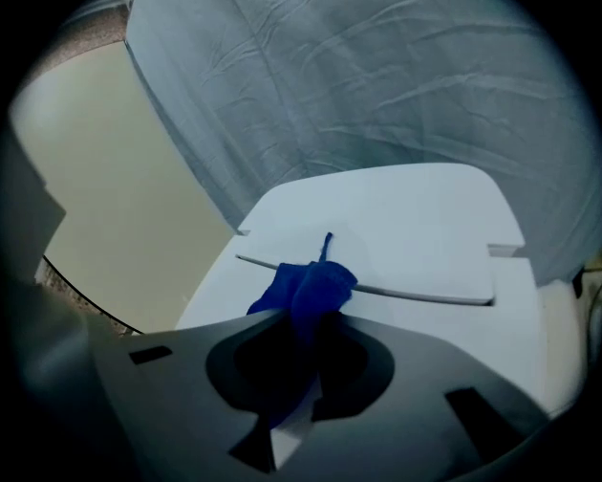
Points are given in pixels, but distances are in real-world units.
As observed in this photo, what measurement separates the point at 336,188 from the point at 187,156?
876mm

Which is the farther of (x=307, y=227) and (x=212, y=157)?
(x=212, y=157)

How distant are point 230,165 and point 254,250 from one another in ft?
1.587

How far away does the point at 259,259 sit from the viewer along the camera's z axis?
19.5cm

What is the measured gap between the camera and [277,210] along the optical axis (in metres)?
0.246

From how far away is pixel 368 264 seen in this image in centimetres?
12.4

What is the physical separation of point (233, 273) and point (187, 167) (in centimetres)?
83.2

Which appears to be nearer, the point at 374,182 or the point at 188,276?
the point at 374,182

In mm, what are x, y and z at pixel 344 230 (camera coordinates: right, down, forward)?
(49, -12, 158)

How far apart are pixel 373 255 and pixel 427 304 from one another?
0.062 m

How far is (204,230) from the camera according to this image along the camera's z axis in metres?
0.757

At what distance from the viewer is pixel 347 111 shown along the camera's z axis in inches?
8.07

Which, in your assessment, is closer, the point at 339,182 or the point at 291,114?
the point at 339,182

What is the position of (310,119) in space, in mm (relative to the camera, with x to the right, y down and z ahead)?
(19, -260, 250)

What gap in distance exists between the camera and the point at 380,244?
0.421ft

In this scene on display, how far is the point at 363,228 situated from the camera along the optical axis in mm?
148

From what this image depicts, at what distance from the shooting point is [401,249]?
0.115 m

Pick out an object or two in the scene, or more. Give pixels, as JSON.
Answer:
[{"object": "blue cloth", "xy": [307, 287]}, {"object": "blue-grey sheet", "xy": [378, 91]}]
